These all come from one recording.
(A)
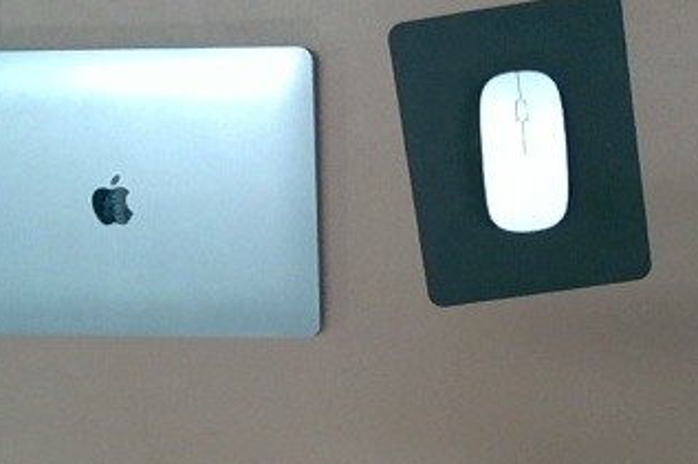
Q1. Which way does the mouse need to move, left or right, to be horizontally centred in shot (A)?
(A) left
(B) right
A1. (A) left

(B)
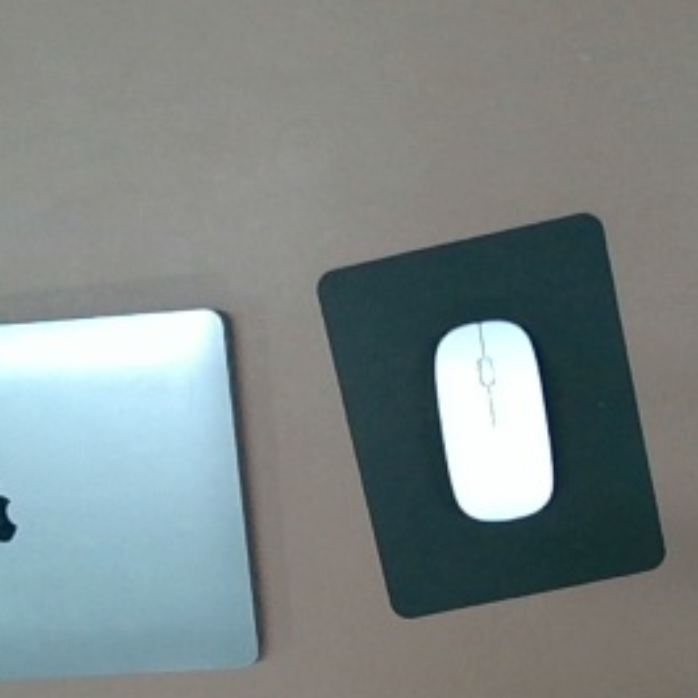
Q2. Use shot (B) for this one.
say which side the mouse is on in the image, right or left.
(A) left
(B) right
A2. (B) right

